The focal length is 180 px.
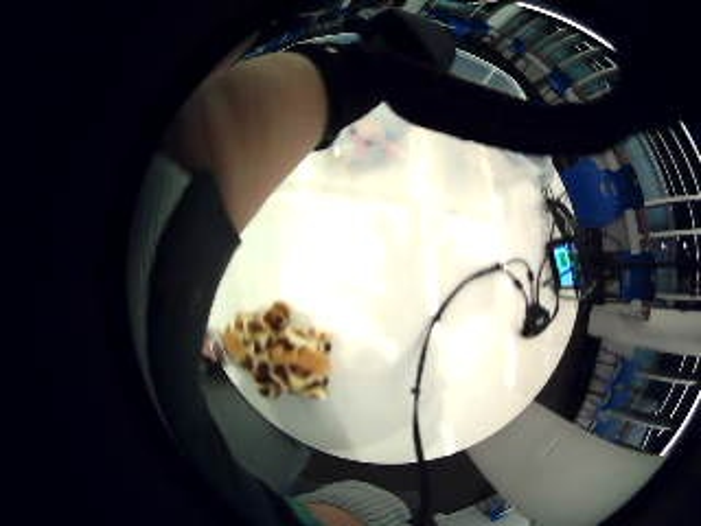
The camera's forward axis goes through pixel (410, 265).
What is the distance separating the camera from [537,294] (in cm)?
33.6

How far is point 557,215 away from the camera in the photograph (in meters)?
0.372

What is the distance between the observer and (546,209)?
38.8 centimetres

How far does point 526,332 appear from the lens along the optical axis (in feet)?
1.042

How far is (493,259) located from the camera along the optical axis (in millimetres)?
320

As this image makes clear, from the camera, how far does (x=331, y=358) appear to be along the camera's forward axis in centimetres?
24.0

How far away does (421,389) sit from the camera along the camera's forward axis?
26.6cm

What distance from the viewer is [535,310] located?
32.3 centimetres
